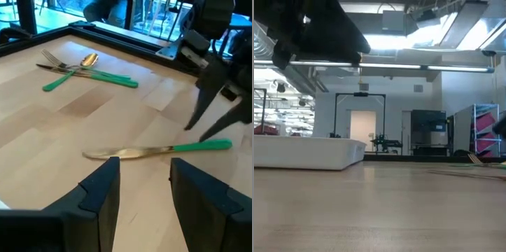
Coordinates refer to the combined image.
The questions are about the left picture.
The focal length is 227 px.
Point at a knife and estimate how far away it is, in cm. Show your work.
Pixel: (157, 148)
Edge pixels: (85, 157), (231, 143)
Span in pixels = √((231 - 85)² + (157 - 143)²) = 147 px
Real span ≈ 22.6 cm
Depth = focal length · real span / span in pixels = 227 · 22.6 / 147 = 34.9 cm
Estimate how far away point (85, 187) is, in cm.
7.4
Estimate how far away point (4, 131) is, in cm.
33.3
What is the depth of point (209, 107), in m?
0.44
